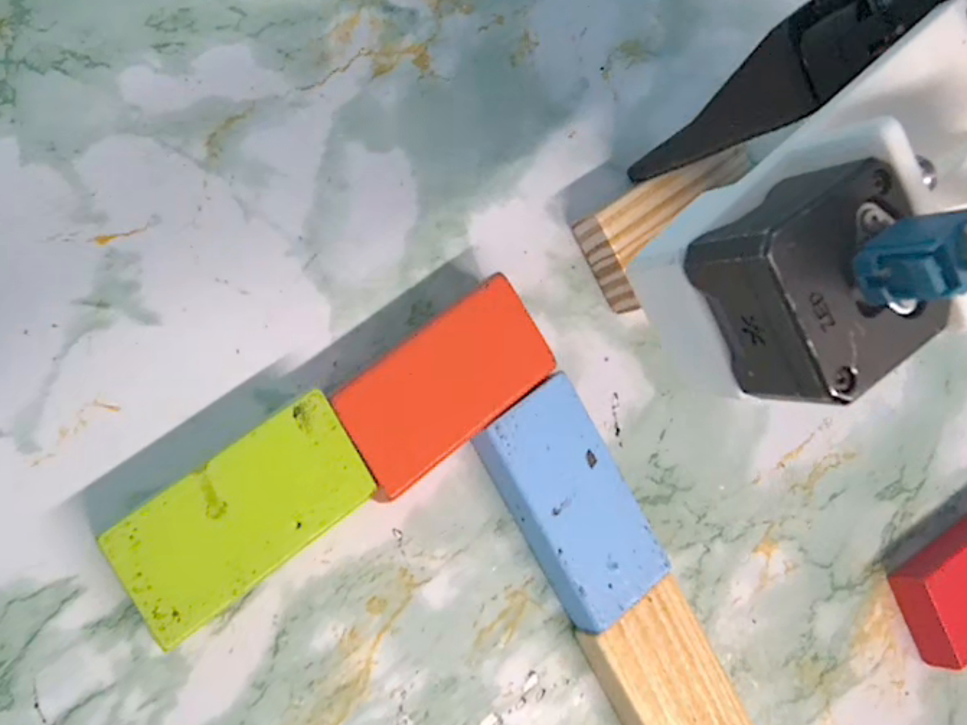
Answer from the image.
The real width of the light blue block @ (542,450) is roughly 3.1 cm.
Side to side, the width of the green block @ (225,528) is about 2.8 cm.
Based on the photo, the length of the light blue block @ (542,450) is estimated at 5.9 cm.
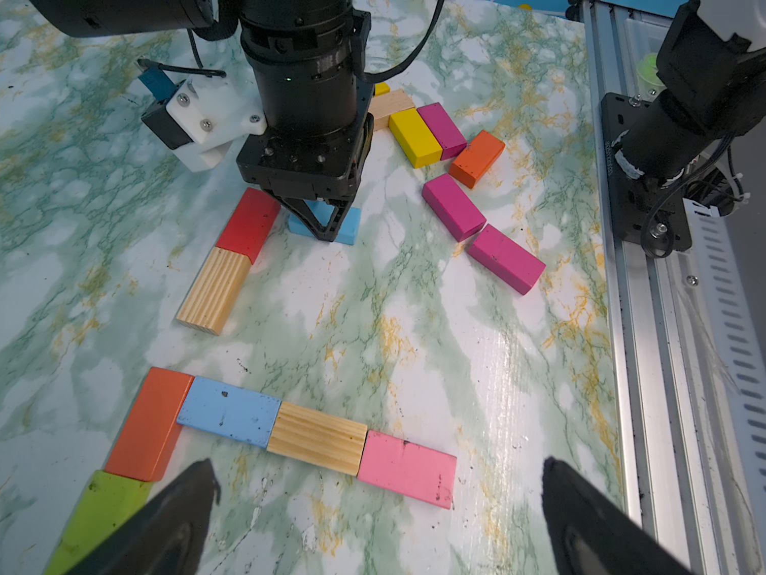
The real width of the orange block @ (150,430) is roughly 3.3 cm.
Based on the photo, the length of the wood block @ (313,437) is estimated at 5.9 cm.
